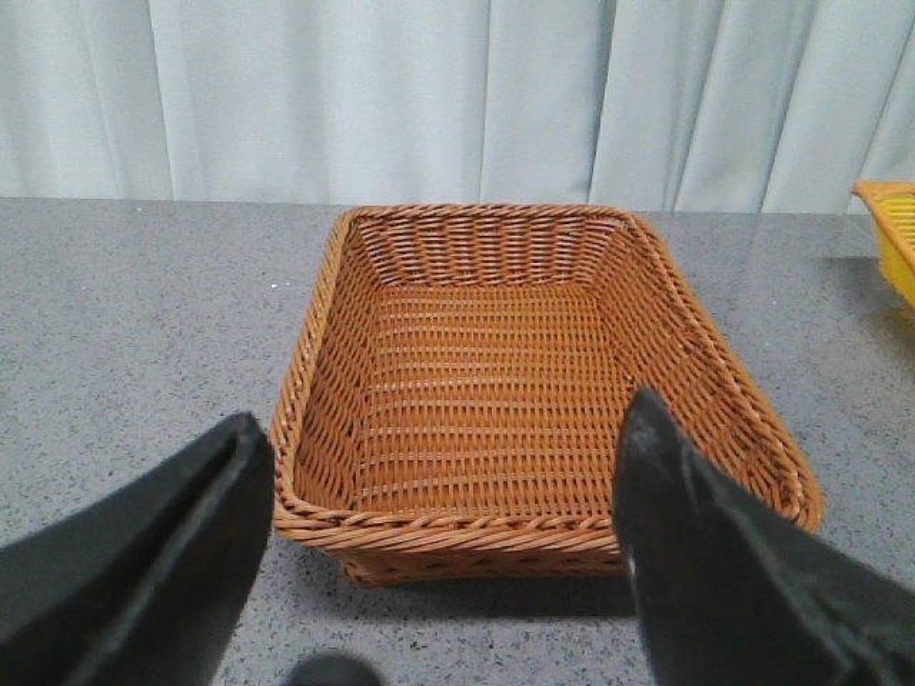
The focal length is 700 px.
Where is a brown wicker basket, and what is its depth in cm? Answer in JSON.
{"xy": [543, 520], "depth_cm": 28.1}
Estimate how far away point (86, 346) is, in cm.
49.4
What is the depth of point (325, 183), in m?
0.72
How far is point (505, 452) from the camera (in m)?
0.40
